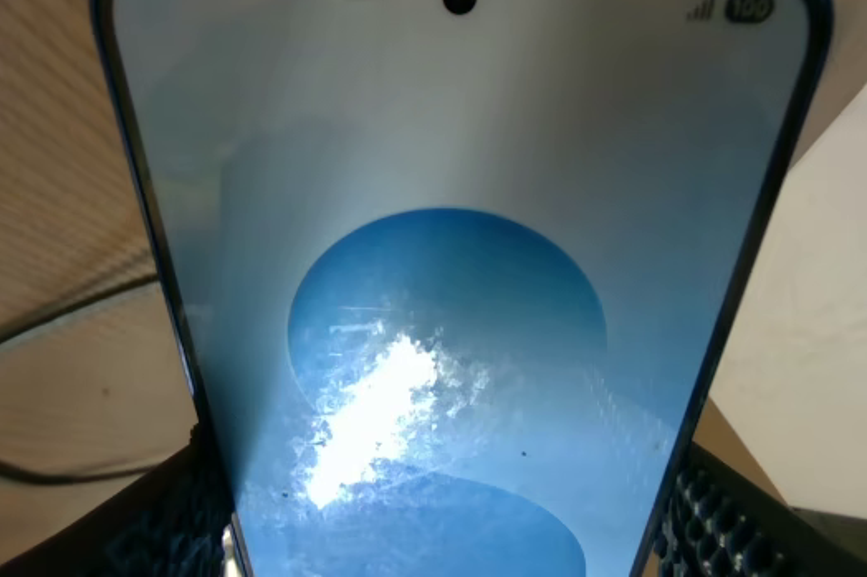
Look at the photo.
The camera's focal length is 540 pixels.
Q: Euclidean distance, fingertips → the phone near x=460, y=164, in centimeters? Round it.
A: 6
